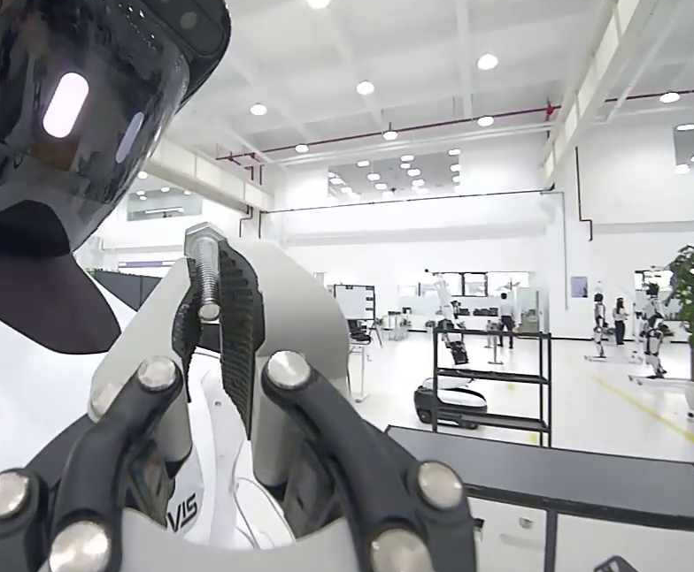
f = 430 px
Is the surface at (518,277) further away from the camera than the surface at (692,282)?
yes
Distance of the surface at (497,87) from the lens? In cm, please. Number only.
624
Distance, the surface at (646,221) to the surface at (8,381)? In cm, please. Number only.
825
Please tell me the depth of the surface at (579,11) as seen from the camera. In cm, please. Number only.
494
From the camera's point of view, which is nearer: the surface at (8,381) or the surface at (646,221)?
surface at (8,381)
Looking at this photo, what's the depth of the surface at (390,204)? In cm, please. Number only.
762
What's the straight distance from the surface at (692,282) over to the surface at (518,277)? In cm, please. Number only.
273
